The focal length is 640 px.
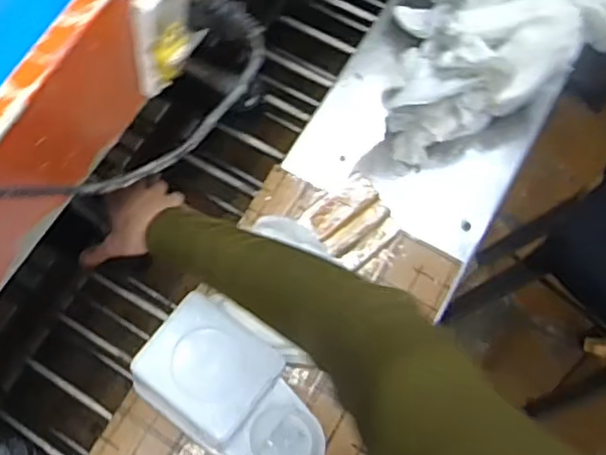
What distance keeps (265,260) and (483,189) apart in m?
0.419

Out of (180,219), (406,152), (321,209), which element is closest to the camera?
(180,219)

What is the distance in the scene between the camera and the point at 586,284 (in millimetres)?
1134

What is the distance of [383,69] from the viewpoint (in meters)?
0.868

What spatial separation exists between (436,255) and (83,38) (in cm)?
57.0

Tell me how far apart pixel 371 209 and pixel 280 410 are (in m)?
0.243

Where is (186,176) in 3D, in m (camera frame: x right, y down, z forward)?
(-0.216, -0.093, 1.144)

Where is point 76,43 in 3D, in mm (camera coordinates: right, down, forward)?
(-91, -74, 244)

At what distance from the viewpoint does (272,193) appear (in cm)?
74.4

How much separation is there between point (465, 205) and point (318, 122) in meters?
0.201

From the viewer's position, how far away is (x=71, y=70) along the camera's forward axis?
0.822ft

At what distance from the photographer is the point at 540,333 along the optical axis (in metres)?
1.676

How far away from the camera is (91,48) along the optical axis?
25.6cm

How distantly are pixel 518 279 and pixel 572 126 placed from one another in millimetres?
843

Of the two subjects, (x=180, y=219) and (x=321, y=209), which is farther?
(x=321, y=209)

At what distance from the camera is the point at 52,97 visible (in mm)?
245

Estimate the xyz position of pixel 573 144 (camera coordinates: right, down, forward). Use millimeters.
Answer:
(717, -225, 1962)

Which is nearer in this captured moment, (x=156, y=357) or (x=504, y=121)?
(x=156, y=357)

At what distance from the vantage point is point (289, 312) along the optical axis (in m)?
0.452

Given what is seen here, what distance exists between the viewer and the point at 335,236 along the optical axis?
710mm

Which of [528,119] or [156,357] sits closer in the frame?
[156,357]

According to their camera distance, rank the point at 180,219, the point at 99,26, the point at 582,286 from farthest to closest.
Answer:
the point at 582,286, the point at 180,219, the point at 99,26

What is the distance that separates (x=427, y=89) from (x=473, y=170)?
0.126 meters
